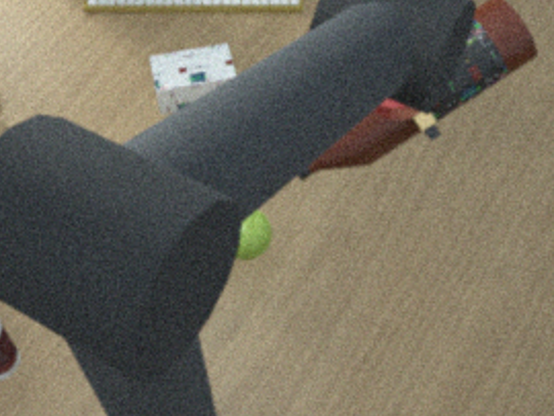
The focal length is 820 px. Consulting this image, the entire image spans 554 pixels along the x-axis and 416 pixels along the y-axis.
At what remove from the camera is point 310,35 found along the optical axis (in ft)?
2.05

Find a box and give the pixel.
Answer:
[189, 74]

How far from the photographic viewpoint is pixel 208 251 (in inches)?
16.82

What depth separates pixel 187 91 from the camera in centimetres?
141.9

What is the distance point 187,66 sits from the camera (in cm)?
143.3

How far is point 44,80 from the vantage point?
59.14 inches

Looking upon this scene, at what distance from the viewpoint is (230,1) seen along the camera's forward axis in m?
1.60

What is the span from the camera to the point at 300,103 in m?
0.54
